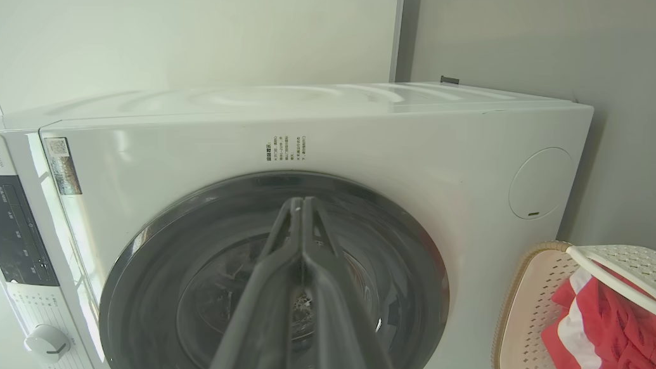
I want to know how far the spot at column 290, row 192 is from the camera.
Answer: 14.7 in
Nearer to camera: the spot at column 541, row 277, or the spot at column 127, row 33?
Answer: the spot at column 541, row 277
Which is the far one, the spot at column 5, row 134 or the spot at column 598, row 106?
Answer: the spot at column 598, row 106
